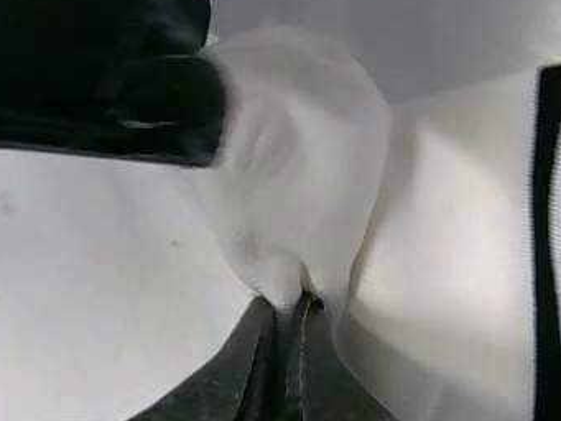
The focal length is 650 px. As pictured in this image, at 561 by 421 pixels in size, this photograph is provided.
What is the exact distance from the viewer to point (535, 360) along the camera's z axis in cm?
12.3

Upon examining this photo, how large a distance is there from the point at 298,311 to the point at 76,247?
11.7 centimetres

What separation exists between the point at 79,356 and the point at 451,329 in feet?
0.465

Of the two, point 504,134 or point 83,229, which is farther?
point 83,229

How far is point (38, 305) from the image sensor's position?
242mm

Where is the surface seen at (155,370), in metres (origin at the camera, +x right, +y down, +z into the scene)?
(-0.038, 0.049, 0.198)

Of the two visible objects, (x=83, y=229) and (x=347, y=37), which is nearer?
(x=347, y=37)

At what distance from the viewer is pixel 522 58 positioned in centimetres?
12.4

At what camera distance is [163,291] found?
0.195 metres

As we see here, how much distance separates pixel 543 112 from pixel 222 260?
3.66 inches

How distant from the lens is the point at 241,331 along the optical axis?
12.1 cm

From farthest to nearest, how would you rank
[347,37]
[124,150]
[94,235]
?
[94,235], [347,37], [124,150]

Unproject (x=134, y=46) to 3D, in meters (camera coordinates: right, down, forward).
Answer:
(-0.019, -0.022, 0.088)

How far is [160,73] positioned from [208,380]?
1.77 inches

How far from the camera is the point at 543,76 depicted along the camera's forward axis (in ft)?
0.397

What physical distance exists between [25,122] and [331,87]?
0.206 feet

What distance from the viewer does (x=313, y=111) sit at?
0.129 meters

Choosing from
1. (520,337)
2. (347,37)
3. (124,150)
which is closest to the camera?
(124,150)

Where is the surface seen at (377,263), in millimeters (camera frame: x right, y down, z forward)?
(22, 12, 145)

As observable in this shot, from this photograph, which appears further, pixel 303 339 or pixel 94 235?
pixel 94 235

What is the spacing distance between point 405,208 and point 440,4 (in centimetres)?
4.3

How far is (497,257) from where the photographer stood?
0.127 m

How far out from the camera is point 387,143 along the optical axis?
13.9 cm
